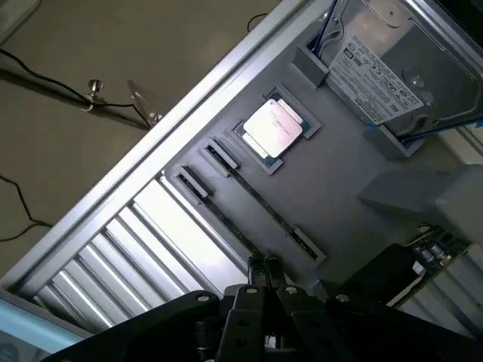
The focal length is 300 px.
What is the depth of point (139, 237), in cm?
29.3
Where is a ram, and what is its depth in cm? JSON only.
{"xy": [227, 222], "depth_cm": 27.4}
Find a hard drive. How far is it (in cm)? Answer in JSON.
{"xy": [392, 68], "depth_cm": 16.9}
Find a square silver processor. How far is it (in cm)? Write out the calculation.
Location: (273, 128)
Endpoints: (256, 111), (290, 145)
Size in pixels = sqrt((290 - 256)^2 + (145 - 111)^2) = 48 px
Physical size: about 4.2 cm
Distance from the camera = focal length * physical size / size in pixels = 300 * 4.2 / 48 = 26.2 cm
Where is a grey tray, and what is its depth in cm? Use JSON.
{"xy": [332, 189], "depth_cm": 27.0}
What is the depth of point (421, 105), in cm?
17.4
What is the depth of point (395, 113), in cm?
20.5
